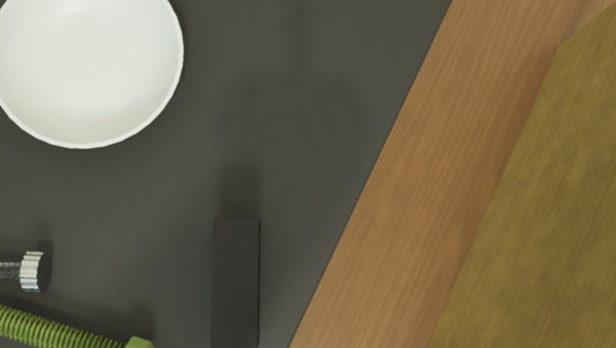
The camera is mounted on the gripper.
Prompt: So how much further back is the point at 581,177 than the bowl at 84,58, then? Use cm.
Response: 44.6

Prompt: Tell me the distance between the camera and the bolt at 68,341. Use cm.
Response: 40.2

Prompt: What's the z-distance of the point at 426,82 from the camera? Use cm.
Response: 131.8

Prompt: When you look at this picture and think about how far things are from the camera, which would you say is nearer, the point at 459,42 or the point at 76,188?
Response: point at 76,188

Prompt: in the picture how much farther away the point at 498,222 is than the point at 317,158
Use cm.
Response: 71.9

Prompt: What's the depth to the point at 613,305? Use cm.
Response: 65.7

